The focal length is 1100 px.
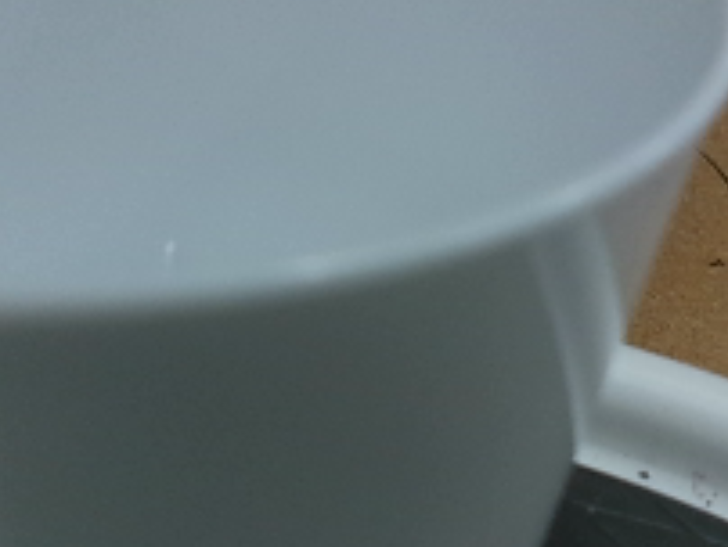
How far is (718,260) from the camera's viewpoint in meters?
0.528

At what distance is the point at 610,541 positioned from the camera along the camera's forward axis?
0.134 meters

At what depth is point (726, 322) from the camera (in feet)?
1.597

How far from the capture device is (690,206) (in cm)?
56.8

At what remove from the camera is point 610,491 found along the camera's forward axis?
141 mm

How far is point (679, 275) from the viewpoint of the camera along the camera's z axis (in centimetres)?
51.4

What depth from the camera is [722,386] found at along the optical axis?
14.2cm
